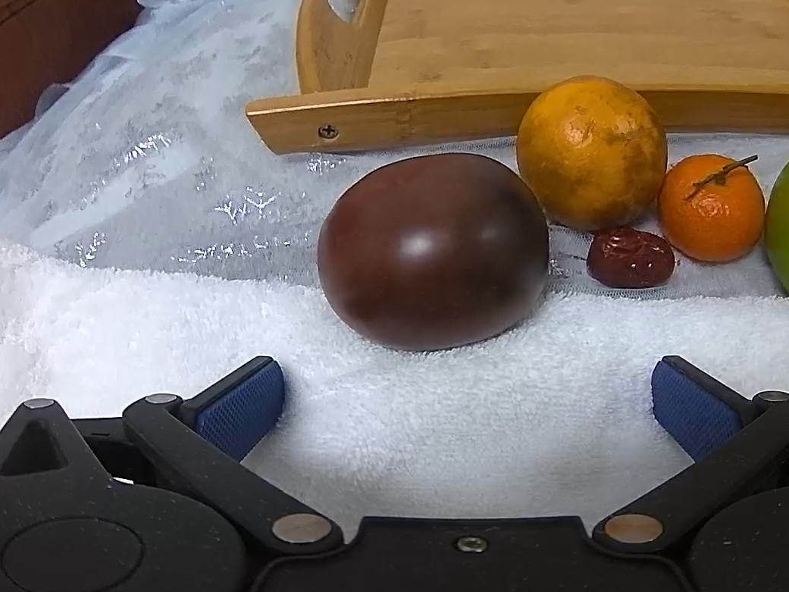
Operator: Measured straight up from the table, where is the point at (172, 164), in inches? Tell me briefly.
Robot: Measured up from the table, the point at (172, 164) is at 0.0 inches.
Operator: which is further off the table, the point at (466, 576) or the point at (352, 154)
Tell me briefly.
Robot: Of the point at (466, 576) and the point at (352, 154), the point at (466, 576) is higher.
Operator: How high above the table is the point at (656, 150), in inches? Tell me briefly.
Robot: Measured up from the table, the point at (656, 150) is at 0.8 inches.
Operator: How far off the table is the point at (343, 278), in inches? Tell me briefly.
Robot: Measured up from the table, the point at (343, 278) is at 1.0 inches.
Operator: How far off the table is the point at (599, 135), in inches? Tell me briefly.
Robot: Relative to the table, the height of the point at (599, 135) is 1.1 inches.
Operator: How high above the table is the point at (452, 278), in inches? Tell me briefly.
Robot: Relative to the table, the height of the point at (452, 278) is 1.0 inches.
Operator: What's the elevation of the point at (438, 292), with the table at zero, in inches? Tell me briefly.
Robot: Relative to the table, the height of the point at (438, 292) is 0.9 inches.
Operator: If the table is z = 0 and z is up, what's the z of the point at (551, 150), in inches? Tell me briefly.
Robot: The point at (551, 150) is 0.9 inches above the table.
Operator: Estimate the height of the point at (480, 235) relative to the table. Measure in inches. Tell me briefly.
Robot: Measured up from the table, the point at (480, 235) is at 1.2 inches.
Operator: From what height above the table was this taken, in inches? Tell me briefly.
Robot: The camera is 5.2 inches above the table.
